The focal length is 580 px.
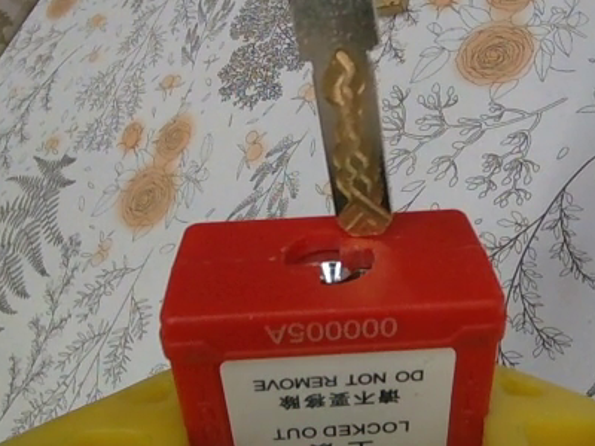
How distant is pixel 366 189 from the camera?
0.074 m

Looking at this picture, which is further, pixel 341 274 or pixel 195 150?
pixel 195 150

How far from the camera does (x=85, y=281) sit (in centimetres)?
36.1

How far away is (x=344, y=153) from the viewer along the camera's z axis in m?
0.073

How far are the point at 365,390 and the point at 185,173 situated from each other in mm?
303

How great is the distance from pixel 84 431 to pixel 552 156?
232 mm

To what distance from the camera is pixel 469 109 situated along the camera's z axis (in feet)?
0.920

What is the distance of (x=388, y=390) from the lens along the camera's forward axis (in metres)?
0.068

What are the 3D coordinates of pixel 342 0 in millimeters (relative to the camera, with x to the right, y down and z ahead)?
(5, -25, 65)

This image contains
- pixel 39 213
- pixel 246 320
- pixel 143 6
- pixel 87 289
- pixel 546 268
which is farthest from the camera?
pixel 143 6

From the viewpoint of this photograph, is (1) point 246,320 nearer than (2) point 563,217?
Yes

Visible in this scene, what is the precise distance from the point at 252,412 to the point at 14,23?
61.4 cm

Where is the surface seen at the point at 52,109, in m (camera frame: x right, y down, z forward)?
(-0.191, -0.089, 0.456)

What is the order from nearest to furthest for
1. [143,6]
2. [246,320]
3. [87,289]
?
1. [246,320]
2. [87,289]
3. [143,6]

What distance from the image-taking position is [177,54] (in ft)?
1.339

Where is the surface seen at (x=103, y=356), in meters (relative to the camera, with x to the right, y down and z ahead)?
(-0.107, 0.073, 0.330)

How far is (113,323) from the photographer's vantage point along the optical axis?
0.336 meters

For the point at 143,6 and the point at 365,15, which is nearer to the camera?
the point at 365,15

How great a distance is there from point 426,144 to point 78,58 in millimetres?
318

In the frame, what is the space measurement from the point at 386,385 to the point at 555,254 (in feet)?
0.634

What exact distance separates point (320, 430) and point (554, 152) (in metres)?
0.220

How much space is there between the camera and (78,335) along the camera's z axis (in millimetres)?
345

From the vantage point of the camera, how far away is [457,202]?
26.5 centimetres
